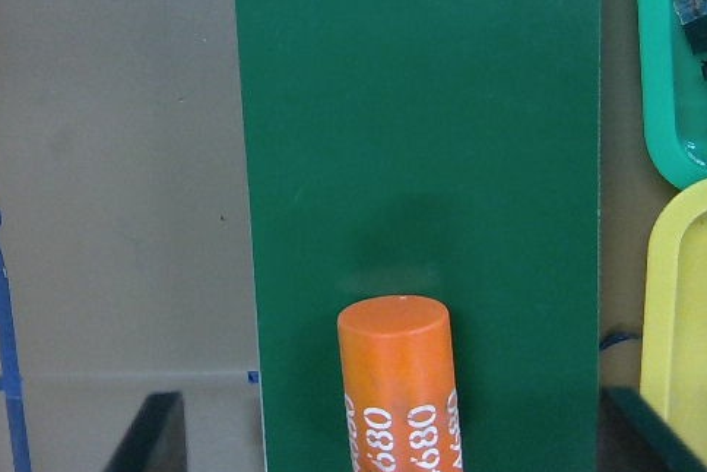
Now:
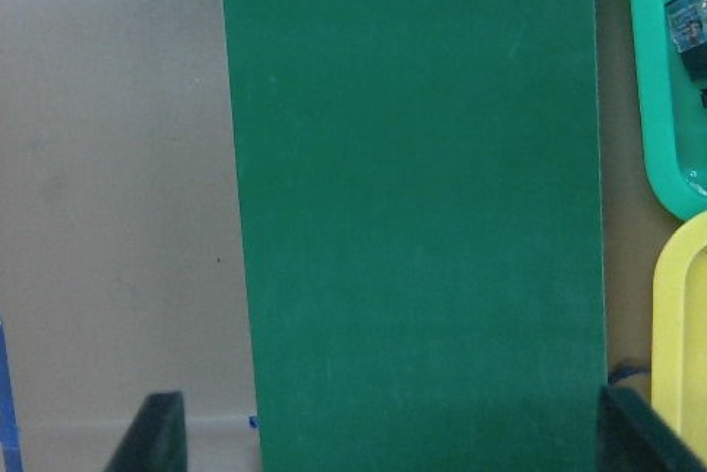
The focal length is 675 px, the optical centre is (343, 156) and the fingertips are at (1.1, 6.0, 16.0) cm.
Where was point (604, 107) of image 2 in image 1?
[605, 80]
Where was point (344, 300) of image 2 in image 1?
[347, 260]
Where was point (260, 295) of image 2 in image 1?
[265, 249]
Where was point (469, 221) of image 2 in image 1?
[470, 184]
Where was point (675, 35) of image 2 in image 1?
[679, 8]
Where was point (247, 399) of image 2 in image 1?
[246, 354]
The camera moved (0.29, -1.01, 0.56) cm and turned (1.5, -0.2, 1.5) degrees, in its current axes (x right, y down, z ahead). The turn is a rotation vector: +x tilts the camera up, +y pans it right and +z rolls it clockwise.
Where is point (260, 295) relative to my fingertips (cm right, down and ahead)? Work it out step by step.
Same point in image 1: (265, 249)
Lens distortion: small
Corrected for the turn = (265, 249) rotated by (-1.5, 0.2, -1.5) degrees = (270, 269)
Shift in y = 269 - 295 = -26 px
Pixels from centre = 269 - 156 = 113 px
Depth = (focal length · move down - pixels from centre · move ahead) / shift = (675 · (-1.01) - 113 · 0.56) / (-26) = (-681.75 - 63.28) / (-26) = -745.03 / (-26) = 28.7 cm
Right of the camera = (x - centre x) · depth / focal length = (260 - 343) · 28.7 / 675 = -3.5 cm
Down from the camera = (y - centre y) · depth / focal length = (295 - 156) · 28.7 / 675 = 5.9 cm
Offset = (right, down, depth) - fingertips = (-3.5, 5.9, 28.7) - (1.1, 6.0, 16.0) = (-4.6, -0.1, 12.7) cm
Between the fingers? no
